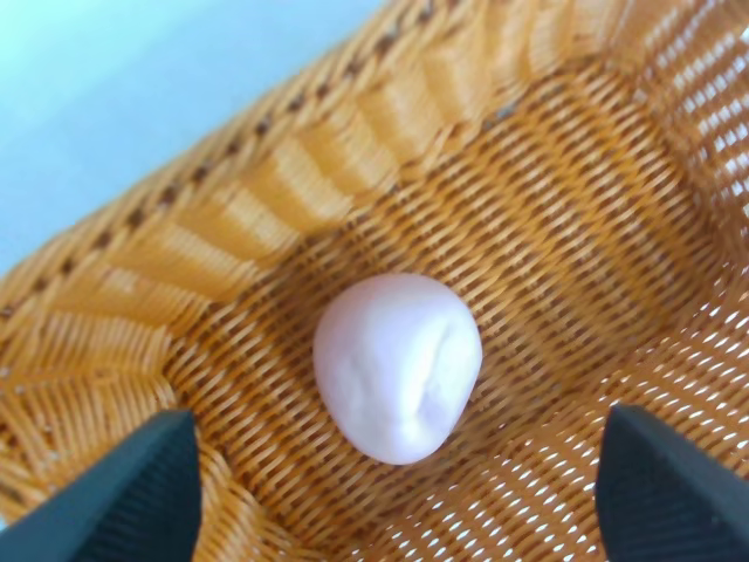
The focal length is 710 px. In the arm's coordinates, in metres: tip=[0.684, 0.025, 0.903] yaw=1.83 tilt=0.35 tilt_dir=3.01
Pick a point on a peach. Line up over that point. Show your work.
Peach: pixel (398, 367)
Where the gripper would land: (341, 344)
Gap right in the image ≈ 0.019 m
Gap up in the image ≈ -0.007 m
Image right, in the arm's axes = (cos(yaw), sin(yaw)) = (cos(1.83), sin(1.83)) = (-0.256, 0.967)
Image up, in the arm's axes = (-sin(yaw), cos(yaw)) = (-0.967, -0.256)
Move = gap right × image right + gap up × image up = 0.019 × (-0.256, 0.967) + (-0.007) × (-0.967, -0.256) = (0.002, 0.020) m
Target = tip + move = (0.684, 0.025) + (0.002, 0.020) = (0.686, 0.045) m
Length of the move = √(0.002² + 0.020²) = 0.02010 m
Already lined up (within 0.02 m)? 0.02010 ≥ 0.02, so no
